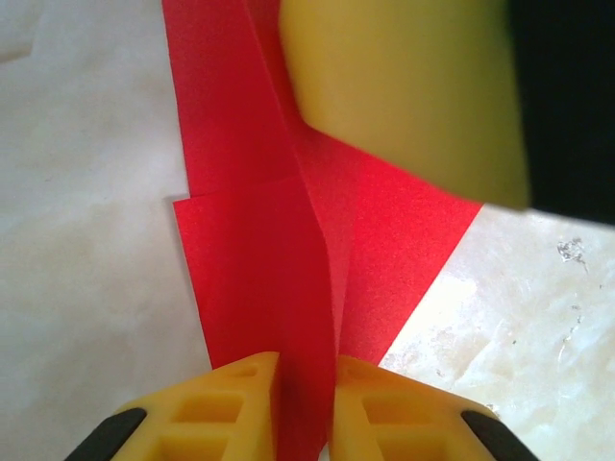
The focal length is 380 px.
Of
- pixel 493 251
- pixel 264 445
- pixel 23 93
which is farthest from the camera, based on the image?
pixel 493 251

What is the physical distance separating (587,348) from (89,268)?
0.144 meters

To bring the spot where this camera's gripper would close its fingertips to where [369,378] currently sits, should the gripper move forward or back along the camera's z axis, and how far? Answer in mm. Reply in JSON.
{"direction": "back", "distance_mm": 17}

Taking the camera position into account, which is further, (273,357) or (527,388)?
(527,388)

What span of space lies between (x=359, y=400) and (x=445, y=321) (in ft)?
0.161

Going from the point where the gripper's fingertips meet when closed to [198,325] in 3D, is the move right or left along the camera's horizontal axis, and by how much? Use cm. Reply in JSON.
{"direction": "left", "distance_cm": 2.6}

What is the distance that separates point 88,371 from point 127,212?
0.128ft

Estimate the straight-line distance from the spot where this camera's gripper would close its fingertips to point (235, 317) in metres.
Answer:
0.022

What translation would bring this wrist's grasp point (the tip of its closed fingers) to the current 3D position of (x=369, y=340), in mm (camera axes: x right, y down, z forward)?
(18, -6, 8)

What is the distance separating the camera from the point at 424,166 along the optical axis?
3.1 centimetres

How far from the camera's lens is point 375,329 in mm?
102

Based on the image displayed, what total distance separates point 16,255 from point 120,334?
0.098 feet

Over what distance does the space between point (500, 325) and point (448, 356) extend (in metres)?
0.019

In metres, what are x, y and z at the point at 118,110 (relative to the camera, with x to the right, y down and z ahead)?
(-0.044, -0.030, 0.091)

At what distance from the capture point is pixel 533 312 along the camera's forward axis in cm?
11.2

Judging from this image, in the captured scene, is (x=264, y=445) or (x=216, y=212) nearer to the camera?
(x=264, y=445)

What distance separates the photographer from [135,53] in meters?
0.091

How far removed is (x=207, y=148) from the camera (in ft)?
0.302

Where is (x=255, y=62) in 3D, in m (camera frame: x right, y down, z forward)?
(-0.010, -0.039, 0.086)

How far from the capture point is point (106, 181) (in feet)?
0.296

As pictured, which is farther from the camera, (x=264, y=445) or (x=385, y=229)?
(x=385, y=229)

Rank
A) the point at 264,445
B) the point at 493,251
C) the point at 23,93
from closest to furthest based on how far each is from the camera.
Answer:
the point at 264,445 < the point at 23,93 < the point at 493,251

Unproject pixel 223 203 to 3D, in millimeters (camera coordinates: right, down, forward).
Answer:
(-19, -7, 93)

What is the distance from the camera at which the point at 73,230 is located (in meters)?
0.089

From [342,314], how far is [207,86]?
6.6 centimetres

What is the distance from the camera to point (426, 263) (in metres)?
0.104

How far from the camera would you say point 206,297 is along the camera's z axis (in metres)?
0.094
